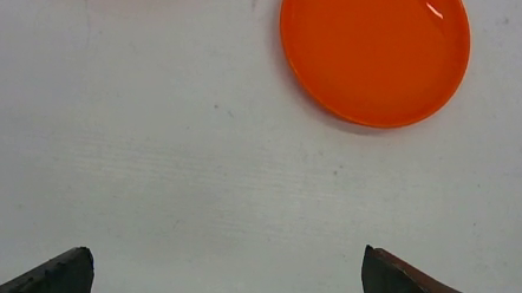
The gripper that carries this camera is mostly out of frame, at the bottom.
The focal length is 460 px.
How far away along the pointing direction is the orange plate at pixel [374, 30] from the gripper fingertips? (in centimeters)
25.9 centimeters along the approach axis.

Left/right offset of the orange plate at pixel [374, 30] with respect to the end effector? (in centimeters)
Estimate: 10.9 centimeters right.

